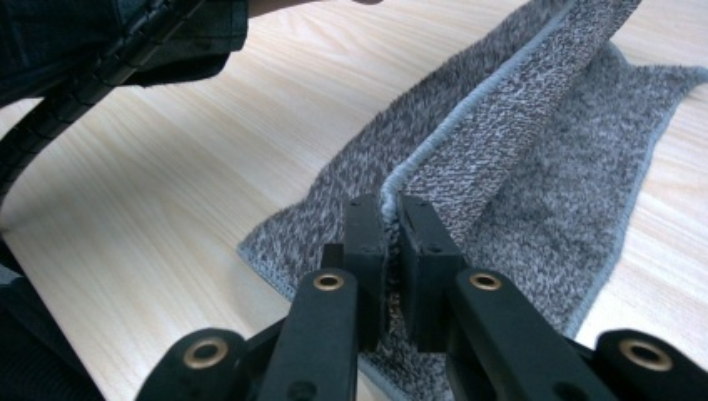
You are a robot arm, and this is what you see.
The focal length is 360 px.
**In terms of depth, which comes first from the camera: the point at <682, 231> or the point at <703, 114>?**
the point at <682, 231>

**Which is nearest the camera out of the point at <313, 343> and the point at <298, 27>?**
the point at <313, 343>

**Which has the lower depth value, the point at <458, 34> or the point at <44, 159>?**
the point at <44, 159>

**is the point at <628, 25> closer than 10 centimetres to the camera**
nope

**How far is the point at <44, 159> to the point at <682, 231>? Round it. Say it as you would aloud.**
thirty-six centimetres

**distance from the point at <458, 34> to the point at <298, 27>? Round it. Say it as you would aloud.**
thirteen centimetres

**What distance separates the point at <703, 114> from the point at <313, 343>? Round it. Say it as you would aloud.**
twenty-nine centimetres

